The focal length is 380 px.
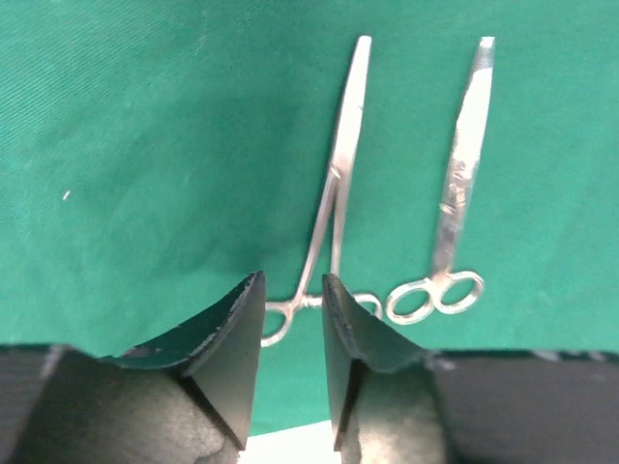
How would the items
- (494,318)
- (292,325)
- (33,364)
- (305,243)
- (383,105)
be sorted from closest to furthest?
(33,364)
(383,105)
(305,243)
(292,325)
(494,318)

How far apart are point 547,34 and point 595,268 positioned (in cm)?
15.0

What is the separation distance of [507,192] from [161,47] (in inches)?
5.77

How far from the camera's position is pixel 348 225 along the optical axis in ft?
0.521

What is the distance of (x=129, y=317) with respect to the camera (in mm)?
164

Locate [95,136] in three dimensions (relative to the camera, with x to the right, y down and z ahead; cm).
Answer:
(-6.5, -3.1, 11.6)

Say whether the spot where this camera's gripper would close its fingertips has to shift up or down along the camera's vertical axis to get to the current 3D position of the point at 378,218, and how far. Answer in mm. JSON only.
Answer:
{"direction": "up", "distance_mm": 24}

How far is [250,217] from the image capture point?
0.479ft

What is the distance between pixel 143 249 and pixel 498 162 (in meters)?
0.146

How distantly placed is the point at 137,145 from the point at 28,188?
3.8cm

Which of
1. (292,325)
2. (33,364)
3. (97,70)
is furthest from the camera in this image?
(292,325)

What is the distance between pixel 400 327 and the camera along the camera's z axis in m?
0.211

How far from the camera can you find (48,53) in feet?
0.331

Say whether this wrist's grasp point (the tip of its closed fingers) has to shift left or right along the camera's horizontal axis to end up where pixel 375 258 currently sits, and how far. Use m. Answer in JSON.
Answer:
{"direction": "right", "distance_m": 0.036}

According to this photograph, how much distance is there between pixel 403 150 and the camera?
14.2 cm

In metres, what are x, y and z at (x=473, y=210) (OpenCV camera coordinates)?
(0.074, -0.012, 0.168)

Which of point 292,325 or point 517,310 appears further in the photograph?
point 517,310

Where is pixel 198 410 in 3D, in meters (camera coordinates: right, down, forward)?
(-0.018, 0.028, 0.062)

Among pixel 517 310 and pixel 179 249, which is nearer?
pixel 179 249

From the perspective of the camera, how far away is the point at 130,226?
5.42 inches

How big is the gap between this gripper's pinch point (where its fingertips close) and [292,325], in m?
0.049

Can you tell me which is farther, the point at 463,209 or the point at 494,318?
the point at 494,318

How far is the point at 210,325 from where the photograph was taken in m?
0.091

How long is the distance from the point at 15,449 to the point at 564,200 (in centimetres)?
20.8

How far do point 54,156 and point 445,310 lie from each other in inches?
7.53

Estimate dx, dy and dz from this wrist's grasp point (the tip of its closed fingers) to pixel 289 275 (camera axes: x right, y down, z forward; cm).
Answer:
(-0.3, 0.0, 2.0)

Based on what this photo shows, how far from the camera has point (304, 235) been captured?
0.157m
